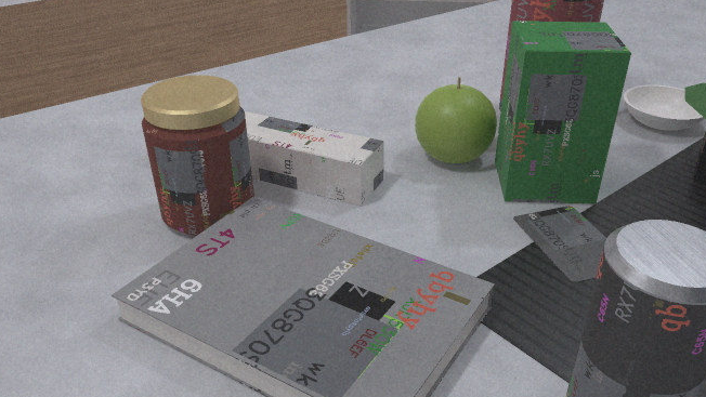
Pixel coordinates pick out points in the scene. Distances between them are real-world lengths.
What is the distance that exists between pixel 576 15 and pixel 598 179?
15.9 centimetres

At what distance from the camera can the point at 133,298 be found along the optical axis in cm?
40.9

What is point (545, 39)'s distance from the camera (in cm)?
48.5

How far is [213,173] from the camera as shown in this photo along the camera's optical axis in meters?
0.47

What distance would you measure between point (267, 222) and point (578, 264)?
0.738 ft

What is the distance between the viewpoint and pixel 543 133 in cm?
49.9

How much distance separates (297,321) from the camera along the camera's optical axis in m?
0.39

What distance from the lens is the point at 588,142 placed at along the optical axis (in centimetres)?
50.1

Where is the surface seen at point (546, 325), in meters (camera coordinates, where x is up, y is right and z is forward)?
(-0.081, 0.123, 0.411)

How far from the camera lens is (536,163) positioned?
513mm

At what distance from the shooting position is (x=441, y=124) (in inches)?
21.76

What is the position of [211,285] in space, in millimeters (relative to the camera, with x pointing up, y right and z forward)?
(-55, -90, 418)

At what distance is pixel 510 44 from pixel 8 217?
42.1 cm
